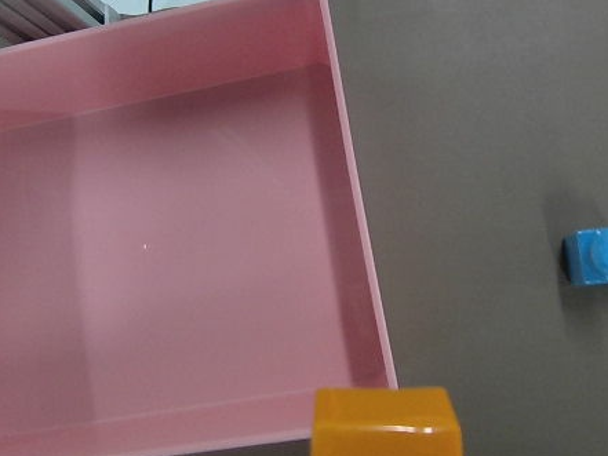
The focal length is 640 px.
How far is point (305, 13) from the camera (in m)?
0.39
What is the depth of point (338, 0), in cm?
46.2
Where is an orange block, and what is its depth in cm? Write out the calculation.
Position in the image: (383, 451)
Endpoints: (310, 452), (463, 452)
Span in pixels = 463 − 310 = 153 px
True span ≈ 3.3 cm
Distance from the camera = focal length × true span / span in pixels = 640 × 3.3 / 153 = 13.8 cm
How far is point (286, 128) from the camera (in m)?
0.45
